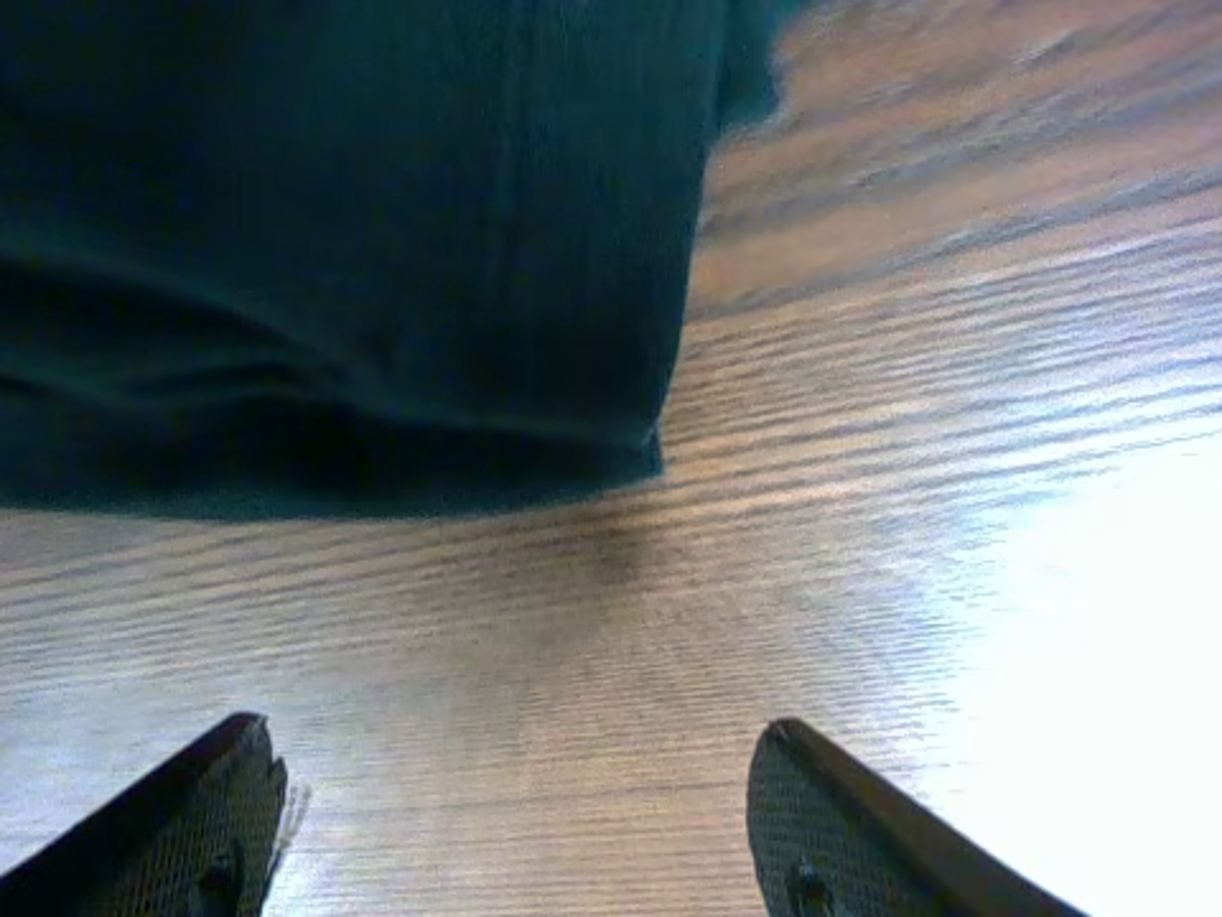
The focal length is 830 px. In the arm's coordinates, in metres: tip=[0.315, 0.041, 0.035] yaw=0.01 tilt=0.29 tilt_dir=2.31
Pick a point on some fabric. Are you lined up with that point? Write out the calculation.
Fabric: at (210, 258)
Where the gripper would land: (561, 624)
Error right in the image: about -0.052 m
Error up in the image: about 0.057 m
Image right, in the arm's axes = (cos(yaw), sin(yaw)) = (cos(0.01), sin(0.01)) = (1.000, 0.010)
Image up, in the arm's axes = (-sin(yaw), cos(yaw)) = (-0.010, 1.000)
Move = error right * image right + error up * image up = -0.052 * (1.000, 0.010) + 0.057 * (-0.010, 1.000) = (-0.053, 0.056) m
New position = tip + move = (0.315, 0.041) + (-0.053, 0.056) = (0.262, 0.097) m
Distance to move = sqrt((-0.053)^2 + 0.056^2) = 0.077 m
Lined up (within 0.02 m)? 0.077 >= 0.02, so no
